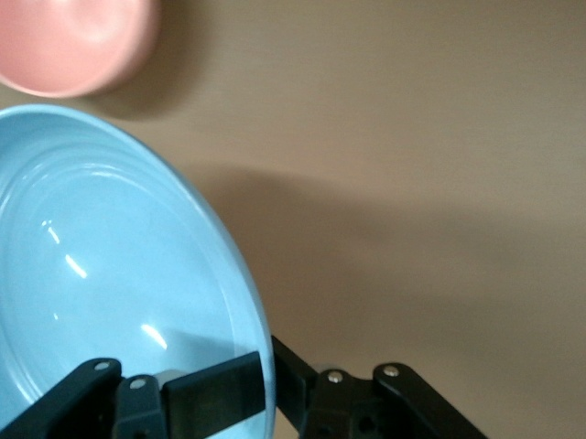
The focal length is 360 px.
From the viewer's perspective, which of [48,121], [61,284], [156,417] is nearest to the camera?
[156,417]

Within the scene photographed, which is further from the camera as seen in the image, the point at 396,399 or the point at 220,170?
the point at 220,170

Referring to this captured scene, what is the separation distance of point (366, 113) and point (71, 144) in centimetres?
19.8

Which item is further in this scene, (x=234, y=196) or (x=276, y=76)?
(x=234, y=196)

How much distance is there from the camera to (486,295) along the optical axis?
0.289 meters

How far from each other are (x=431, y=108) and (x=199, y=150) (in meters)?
0.182

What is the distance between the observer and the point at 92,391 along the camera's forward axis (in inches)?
3.88

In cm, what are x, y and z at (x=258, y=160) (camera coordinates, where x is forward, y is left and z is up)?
(28.1, 2.9, 4.8)

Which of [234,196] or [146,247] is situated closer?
[146,247]

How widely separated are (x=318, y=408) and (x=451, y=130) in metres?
0.236

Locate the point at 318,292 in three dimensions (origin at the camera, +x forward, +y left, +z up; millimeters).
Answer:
(299, -19, -60)

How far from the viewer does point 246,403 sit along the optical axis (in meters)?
0.104

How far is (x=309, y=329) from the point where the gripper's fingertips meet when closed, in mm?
148

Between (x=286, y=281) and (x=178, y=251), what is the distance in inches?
6.27

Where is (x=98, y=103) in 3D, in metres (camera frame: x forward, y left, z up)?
(0.285, 0.160, 0.095)

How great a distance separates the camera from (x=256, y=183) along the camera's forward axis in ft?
0.934

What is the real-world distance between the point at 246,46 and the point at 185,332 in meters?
0.212

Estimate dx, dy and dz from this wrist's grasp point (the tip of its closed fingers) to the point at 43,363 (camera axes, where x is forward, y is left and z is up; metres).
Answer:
(0.015, 0.118, -0.013)

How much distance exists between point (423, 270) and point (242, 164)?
0.170 meters

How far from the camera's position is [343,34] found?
259mm

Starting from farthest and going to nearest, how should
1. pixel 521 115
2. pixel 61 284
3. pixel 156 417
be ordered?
1. pixel 521 115
2. pixel 61 284
3. pixel 156 417

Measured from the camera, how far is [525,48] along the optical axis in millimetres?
250

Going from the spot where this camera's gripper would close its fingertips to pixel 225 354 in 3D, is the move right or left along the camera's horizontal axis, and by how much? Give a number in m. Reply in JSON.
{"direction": "left", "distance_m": 0.019}

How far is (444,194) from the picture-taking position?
0.275 metres

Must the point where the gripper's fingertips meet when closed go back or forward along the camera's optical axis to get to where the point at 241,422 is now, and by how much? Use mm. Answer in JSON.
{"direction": "back", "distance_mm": 70}

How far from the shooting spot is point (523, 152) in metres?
0.264

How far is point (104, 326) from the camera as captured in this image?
172 mm
